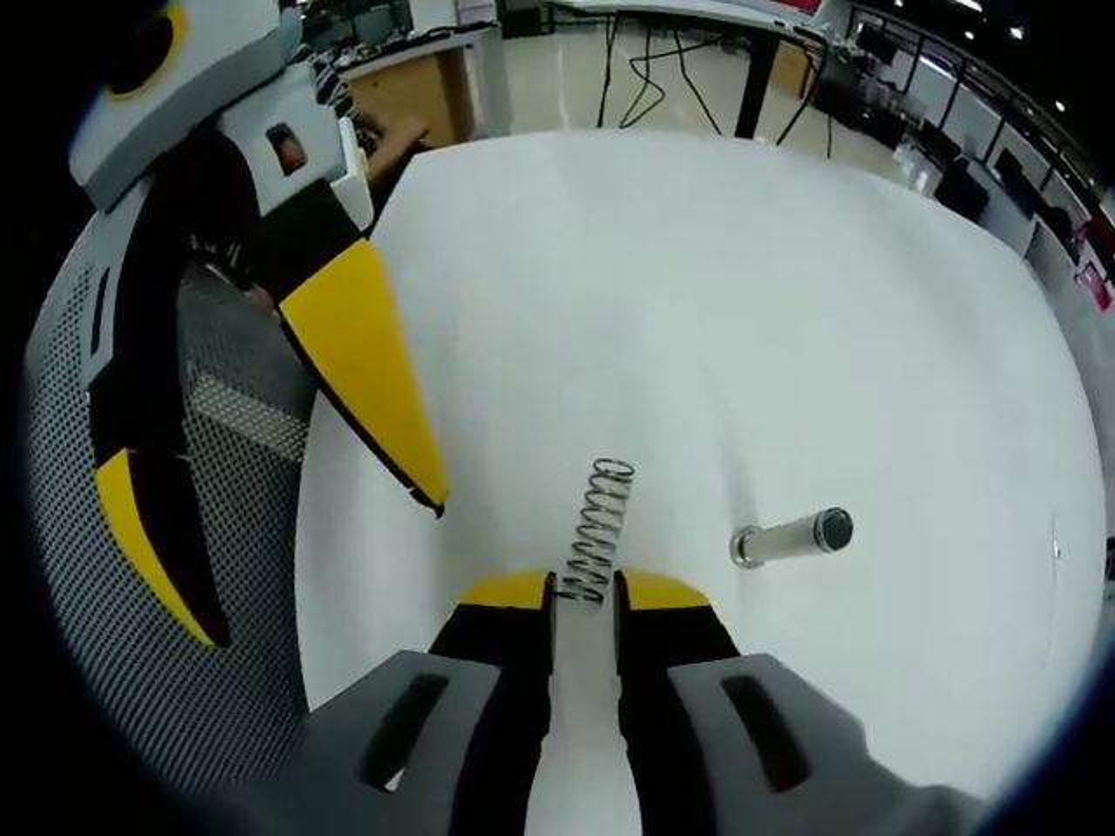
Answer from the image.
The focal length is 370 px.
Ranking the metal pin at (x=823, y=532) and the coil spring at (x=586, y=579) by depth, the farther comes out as the coil spring.
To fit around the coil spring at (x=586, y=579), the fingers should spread 1.5 centimeters.
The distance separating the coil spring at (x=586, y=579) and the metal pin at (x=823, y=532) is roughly 8.0 centimeters.
